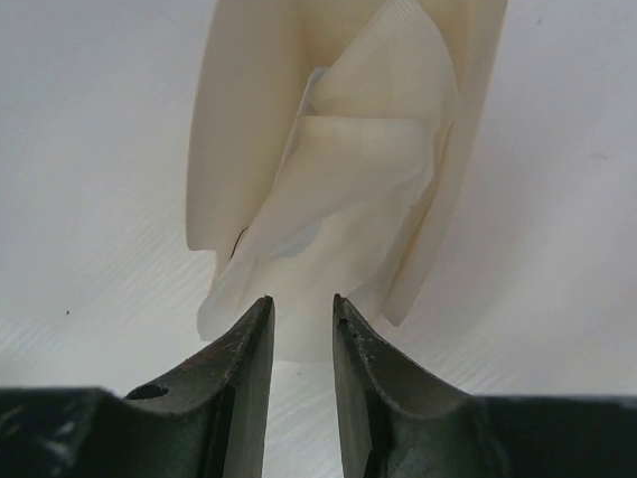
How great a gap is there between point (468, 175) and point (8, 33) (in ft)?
0.82

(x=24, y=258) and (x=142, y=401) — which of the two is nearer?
(x=142, y=401)

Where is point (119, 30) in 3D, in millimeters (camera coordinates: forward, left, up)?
(225, 103, 107)

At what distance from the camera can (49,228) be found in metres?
0.23

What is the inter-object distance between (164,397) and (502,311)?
0.577 ft

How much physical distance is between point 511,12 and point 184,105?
16.3 centimetres

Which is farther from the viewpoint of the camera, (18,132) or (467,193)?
(18,132)

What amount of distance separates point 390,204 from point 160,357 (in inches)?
5.41

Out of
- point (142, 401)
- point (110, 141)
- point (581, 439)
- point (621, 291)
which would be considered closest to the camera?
point (581, 439)

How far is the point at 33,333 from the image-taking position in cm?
22.7

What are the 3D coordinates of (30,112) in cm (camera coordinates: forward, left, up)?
(22.9, 15.2, 6.7)

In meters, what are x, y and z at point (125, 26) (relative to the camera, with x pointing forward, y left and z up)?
(0.225, 0.099, 0.110)

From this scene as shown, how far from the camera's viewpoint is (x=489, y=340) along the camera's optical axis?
0.20 m

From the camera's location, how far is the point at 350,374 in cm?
9.2

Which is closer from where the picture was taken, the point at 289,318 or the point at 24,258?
the point at 289,318

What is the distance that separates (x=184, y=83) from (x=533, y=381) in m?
0.22

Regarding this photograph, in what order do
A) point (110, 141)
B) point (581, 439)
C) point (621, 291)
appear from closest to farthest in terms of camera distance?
point (581, 439), point (621, 291), point (110, 141)

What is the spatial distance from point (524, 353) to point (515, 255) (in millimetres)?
46

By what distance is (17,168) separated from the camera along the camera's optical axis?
0.23m

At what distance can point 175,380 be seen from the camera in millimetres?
79

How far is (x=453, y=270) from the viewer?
207 mm

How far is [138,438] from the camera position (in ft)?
0.13

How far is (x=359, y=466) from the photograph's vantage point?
7.8cm
